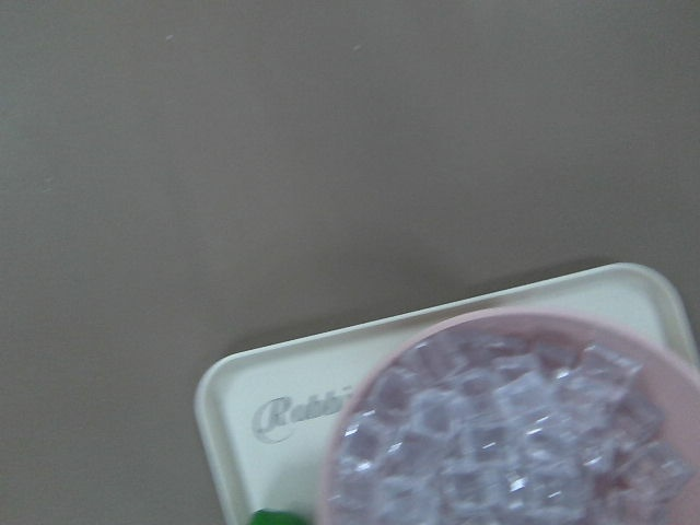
Compared with the surface at (541,411), the surface at (268,424) is farther from the lens by 7.6 centimetres.
The distance between the camera and the surface at (174,125) comes out to 33.8 centimetres.
Straight-line distance, the surface at (174,125) to the surface at (268,424): 20.7 centimetres.
